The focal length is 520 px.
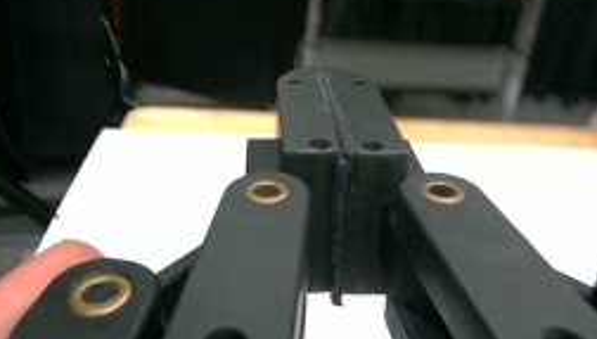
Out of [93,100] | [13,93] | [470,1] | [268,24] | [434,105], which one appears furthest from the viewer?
[434,105]

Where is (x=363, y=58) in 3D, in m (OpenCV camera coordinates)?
(0.237, -0.408, 1.867)

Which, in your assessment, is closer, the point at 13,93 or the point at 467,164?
the point at 467,164

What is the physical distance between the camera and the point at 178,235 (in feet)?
1.04

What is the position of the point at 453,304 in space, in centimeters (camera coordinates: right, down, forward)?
(1.8, 1.6, 6.1)

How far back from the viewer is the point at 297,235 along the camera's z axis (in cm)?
6.8

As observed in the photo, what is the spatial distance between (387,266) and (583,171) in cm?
42.8

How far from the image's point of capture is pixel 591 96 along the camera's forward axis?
2.48m

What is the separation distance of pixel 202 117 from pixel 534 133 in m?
0.34

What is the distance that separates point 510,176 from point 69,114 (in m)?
1.34

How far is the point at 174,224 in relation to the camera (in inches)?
12.85

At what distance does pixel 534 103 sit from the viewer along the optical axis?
8.082ft

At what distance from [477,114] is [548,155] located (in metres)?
1.92

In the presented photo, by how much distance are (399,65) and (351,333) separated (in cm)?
171.5

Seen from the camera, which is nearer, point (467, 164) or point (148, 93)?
point (467, 164)

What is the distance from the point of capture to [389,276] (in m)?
0.09

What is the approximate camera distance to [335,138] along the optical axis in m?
0.09

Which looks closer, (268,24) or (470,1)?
(268,24)

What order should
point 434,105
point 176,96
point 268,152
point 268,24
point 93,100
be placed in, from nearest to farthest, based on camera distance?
point 268,152, point 93,100, point 268,24, point 176,96, point 434,105

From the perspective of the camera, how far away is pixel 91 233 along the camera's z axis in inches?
12.20

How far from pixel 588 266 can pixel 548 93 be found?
2403 mm

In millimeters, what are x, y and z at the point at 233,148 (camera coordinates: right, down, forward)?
(-55, -18, 430)

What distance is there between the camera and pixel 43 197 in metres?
1.46
